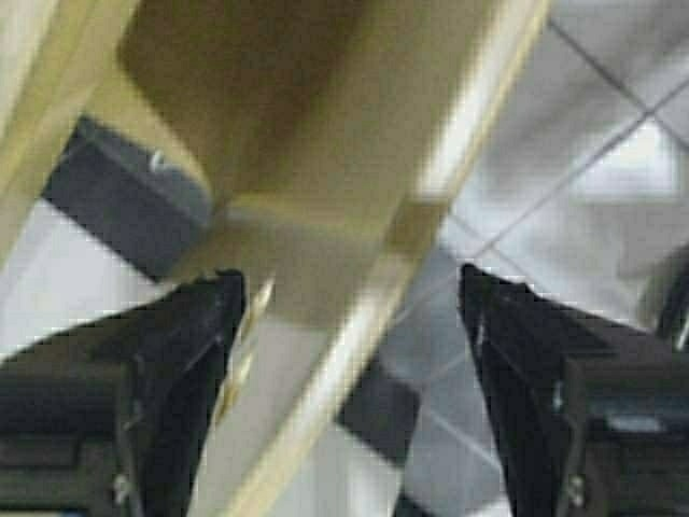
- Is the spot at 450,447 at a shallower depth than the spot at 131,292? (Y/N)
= N
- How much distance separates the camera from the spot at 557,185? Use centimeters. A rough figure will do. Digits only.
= 93
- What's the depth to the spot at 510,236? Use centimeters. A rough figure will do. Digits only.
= 98
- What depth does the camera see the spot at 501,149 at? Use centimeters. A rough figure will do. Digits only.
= 91
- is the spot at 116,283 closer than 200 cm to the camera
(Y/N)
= Y
